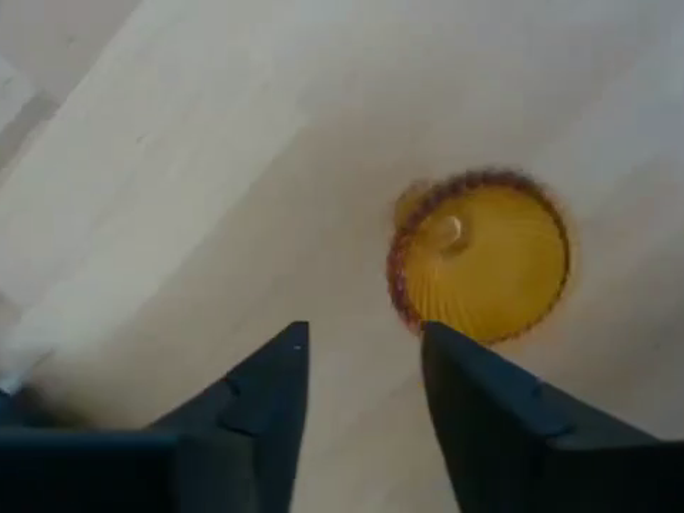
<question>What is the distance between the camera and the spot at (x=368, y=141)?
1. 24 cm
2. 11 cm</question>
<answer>1. 24 cm</answer>
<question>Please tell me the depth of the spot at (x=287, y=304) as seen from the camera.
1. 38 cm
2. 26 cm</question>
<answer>2. 26 cm</answer>
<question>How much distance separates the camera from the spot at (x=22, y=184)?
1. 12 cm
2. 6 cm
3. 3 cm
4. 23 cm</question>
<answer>4. 23 cm</answer>
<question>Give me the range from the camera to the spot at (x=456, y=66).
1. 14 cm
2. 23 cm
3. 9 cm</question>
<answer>2. 23 cm</answer>
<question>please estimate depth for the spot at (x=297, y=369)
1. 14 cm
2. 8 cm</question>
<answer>2. 8 cm</answer>
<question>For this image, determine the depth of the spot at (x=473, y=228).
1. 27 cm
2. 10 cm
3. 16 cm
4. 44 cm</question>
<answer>3. 16 cm</answer>
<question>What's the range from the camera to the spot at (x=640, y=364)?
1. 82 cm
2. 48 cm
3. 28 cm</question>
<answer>3. 28 cm</answer>
